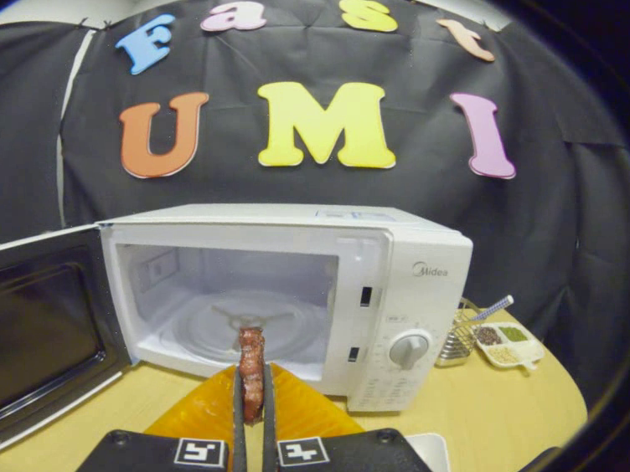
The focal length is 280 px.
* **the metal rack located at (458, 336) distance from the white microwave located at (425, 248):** 36.5 cm
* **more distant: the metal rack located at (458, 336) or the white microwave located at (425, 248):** the metal rack
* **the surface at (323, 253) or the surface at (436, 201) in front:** the surface at (323, 253)
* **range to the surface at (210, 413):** 7.6 cm
